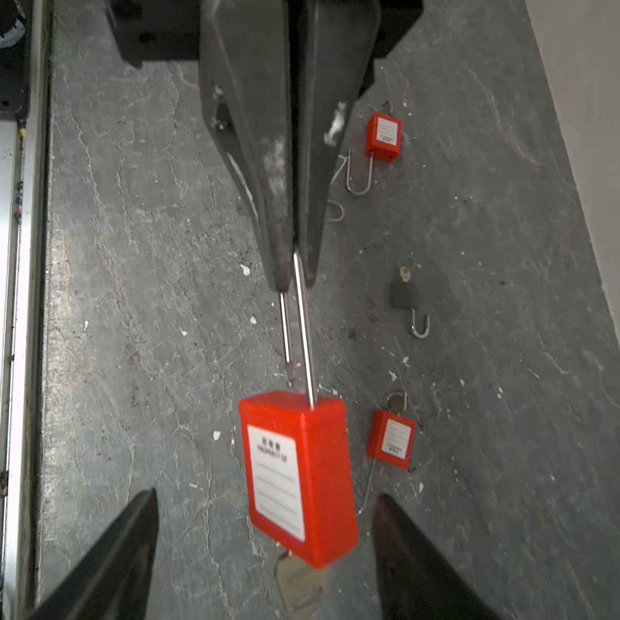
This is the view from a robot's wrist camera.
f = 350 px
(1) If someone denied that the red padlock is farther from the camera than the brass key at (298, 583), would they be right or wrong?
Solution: Right.
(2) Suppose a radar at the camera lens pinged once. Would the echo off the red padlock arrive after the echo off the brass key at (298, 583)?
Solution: No.
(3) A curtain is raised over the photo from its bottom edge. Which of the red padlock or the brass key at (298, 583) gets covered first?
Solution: The brass key.
